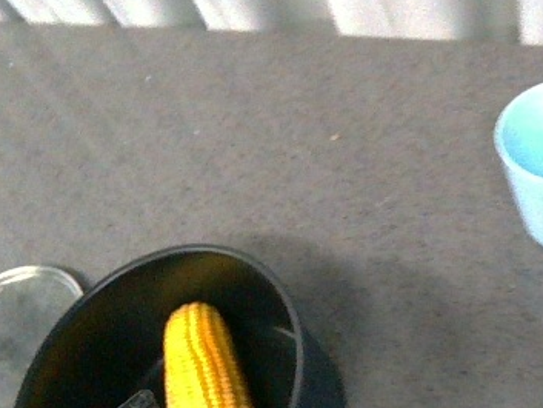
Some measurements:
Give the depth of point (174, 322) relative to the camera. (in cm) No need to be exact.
39
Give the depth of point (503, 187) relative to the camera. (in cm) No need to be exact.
41
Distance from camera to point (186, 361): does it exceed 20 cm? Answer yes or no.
yes
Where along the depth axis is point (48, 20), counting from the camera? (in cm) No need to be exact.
85
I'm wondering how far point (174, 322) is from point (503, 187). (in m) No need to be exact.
0.24
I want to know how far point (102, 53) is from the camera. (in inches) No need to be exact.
29
